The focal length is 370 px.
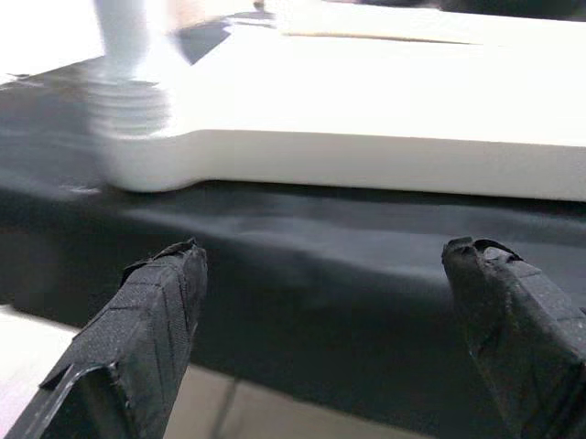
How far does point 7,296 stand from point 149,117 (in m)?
0.143

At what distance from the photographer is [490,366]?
80 mm

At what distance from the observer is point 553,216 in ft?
0.653

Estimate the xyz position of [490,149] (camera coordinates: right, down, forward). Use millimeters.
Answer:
(99, -33, 182)

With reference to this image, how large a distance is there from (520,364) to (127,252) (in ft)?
0.554

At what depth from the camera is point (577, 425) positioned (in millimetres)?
60

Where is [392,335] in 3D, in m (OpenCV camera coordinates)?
(0.043, 0.052, 0.160)

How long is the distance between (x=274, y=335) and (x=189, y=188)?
87 millimetres

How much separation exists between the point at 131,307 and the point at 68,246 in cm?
15.0

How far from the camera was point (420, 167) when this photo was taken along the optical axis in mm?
191

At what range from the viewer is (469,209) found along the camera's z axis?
19.7cm

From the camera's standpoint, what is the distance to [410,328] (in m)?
0.155

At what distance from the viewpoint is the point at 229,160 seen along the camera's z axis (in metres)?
0.201

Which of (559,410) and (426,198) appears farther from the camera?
(426,198)

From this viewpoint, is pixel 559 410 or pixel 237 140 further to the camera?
pixel 237 140

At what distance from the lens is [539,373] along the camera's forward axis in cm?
6.5

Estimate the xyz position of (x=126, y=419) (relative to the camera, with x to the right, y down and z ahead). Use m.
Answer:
(-0.029, 0.035, 0.063)

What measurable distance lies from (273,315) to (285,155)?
0.083 meters

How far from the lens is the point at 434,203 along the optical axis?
19.9 centimetres

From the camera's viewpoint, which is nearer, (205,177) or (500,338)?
(500,338)

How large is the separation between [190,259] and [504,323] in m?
0.072
